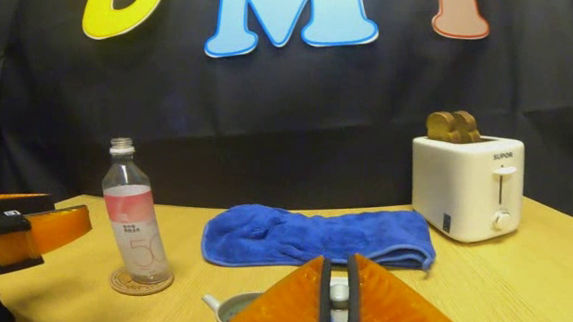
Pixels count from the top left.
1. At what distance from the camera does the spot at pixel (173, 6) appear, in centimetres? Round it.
58 cm
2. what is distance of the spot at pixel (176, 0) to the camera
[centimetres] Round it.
58 cm
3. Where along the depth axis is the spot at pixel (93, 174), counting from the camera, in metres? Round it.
0.68 m
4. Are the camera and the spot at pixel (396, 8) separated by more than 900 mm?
No
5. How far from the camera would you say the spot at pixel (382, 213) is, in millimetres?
467 mm
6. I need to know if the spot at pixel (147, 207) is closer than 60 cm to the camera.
Yes
